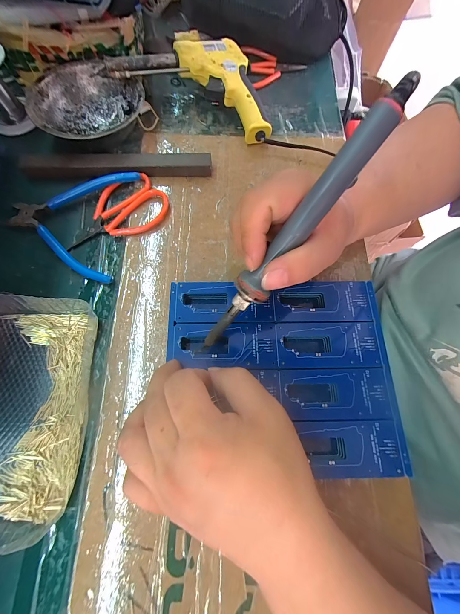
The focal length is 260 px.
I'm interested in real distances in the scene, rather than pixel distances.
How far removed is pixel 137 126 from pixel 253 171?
0.535ft

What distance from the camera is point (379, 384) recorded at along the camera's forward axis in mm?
217

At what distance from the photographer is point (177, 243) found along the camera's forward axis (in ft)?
0.91

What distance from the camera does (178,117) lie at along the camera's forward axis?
1.109ft

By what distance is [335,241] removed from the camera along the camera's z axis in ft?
0.60

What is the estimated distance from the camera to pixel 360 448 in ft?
0.66

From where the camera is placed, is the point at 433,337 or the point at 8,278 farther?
the point at 8,278

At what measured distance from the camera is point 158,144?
32.1 centimetres

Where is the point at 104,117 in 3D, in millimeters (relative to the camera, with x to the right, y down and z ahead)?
(-149, -224, 301)

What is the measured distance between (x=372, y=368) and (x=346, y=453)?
72 mm

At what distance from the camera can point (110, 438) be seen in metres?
0.21

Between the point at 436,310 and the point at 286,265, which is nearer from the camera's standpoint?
the point at 286,265

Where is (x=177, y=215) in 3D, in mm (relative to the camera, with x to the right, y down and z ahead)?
(-59, -104, 288)

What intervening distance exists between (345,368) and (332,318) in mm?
45

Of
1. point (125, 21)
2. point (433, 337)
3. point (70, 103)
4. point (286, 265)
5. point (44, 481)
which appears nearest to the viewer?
point (286, 265)

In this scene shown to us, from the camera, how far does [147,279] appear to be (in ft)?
0.86

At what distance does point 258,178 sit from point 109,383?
0.28 meters

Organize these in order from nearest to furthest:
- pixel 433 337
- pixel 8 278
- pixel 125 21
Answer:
pixel 433 337
pixel 8 278
pixel 125 21

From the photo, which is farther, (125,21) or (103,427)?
(125,21)

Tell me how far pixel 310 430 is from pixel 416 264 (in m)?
0.22

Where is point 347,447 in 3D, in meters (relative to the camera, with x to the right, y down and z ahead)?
(0.093, 0.111, 0.200)

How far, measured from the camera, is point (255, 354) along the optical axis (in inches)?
8.76

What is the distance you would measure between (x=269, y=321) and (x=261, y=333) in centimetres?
1.3
